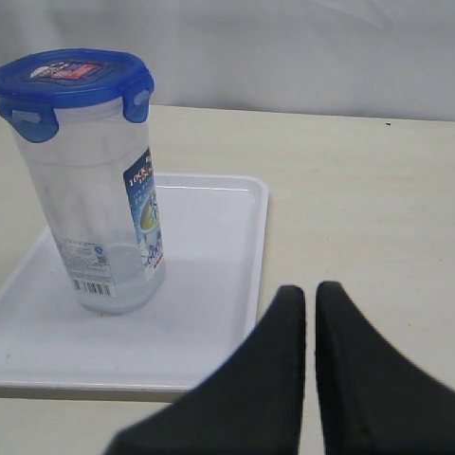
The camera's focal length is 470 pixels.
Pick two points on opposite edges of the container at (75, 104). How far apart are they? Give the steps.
Physical span: about 18.7 cm
Opposite edges: (56, 50), (156, 288)
Span in pixels = sqrt((156 - 56)^2 + (288 - 50)^2) = 258 px
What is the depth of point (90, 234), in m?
0.32
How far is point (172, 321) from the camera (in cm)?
35.4
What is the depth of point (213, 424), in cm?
5.7
